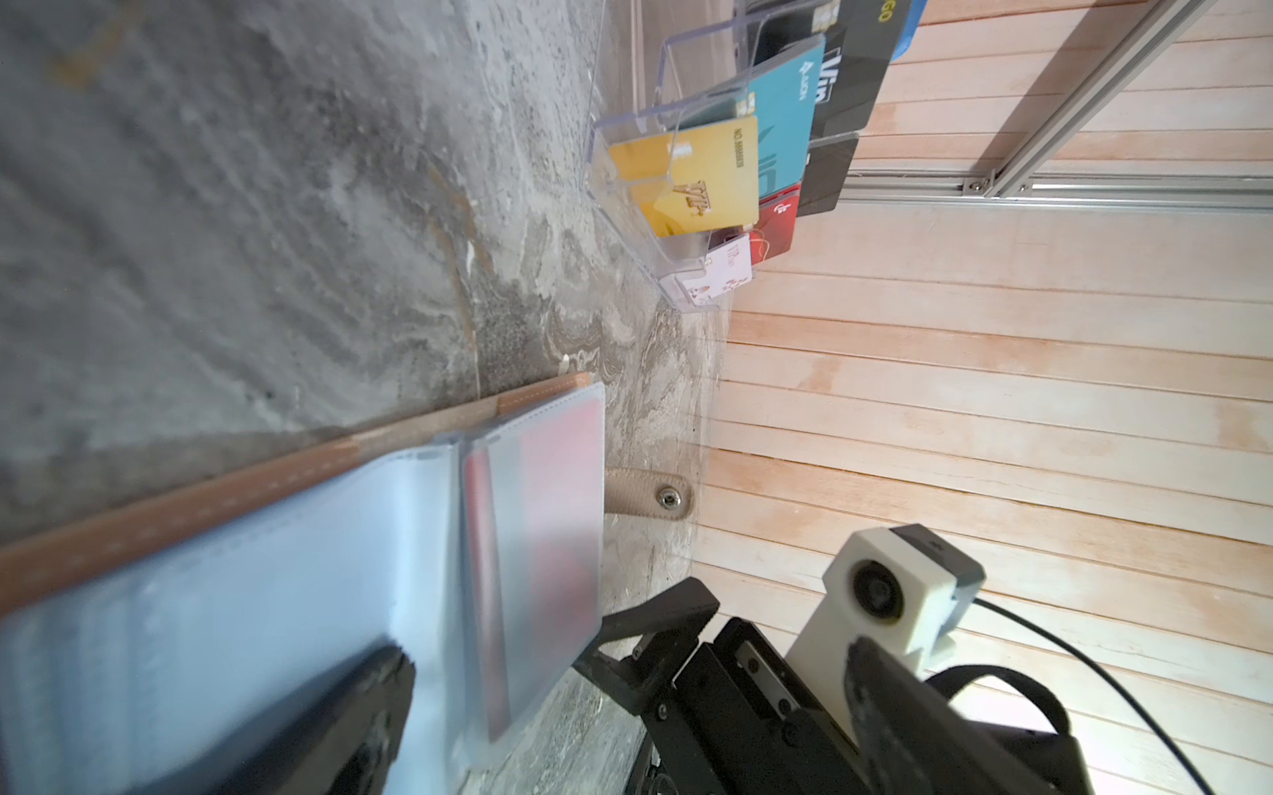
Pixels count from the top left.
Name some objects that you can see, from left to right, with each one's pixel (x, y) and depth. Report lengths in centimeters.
1. white card: [728, 266], 28.2 cm
2. red card: [772, 235], 28.3 cm

